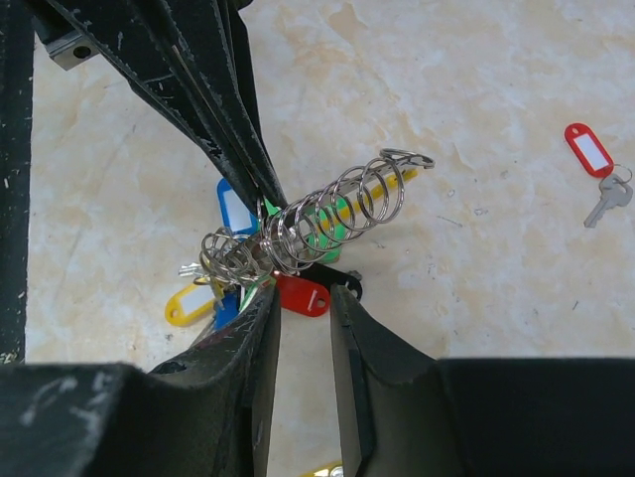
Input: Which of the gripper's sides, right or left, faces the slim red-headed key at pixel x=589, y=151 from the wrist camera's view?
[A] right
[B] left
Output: [A] right
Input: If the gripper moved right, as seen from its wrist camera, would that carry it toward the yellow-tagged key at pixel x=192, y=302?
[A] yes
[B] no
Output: [B] no
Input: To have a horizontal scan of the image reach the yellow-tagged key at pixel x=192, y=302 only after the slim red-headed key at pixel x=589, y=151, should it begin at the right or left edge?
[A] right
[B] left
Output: [A] right
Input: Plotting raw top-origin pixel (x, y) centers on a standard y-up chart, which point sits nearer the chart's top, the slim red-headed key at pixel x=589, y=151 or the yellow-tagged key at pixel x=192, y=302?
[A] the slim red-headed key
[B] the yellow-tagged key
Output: [B] the yellow-tagged key
